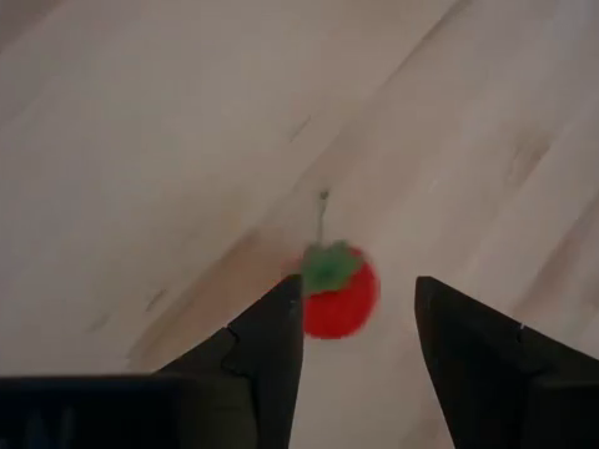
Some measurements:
[request] How far are the gripper fingertips from the small red toy strawberry seen at <338, 275>?
[reply] about 1.9 inches
